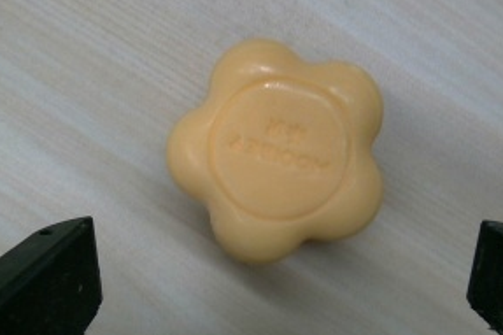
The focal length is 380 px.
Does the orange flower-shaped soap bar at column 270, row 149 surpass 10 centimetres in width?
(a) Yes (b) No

b

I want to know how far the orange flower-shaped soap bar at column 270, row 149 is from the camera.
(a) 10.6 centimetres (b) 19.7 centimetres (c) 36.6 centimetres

a

